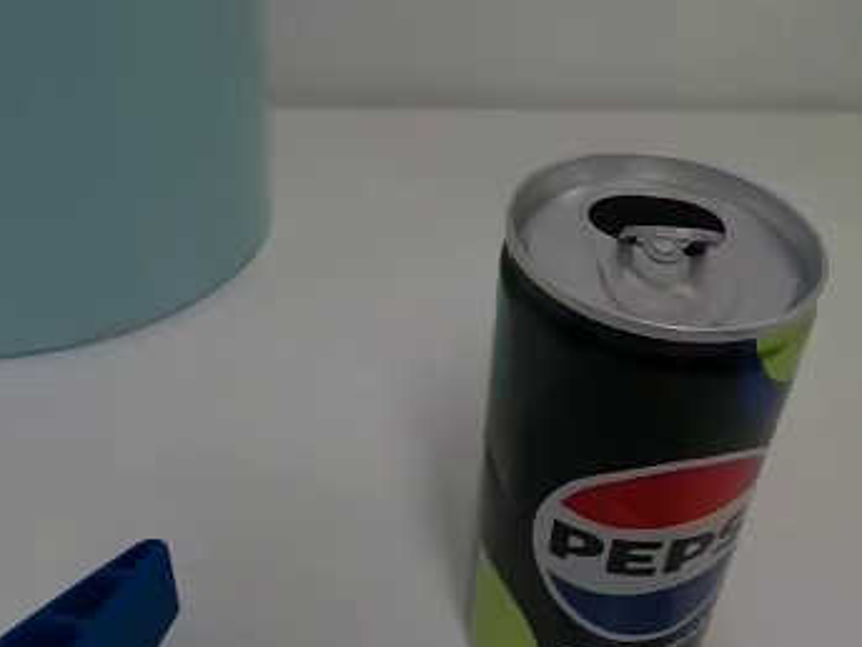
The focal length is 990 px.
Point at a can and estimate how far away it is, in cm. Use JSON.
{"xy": [645, 354], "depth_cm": 14.1}
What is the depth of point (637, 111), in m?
0.450
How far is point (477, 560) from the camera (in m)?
0.195
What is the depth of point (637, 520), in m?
0.161
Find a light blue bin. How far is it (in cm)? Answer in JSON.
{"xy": [111, 86], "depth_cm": 24.4}
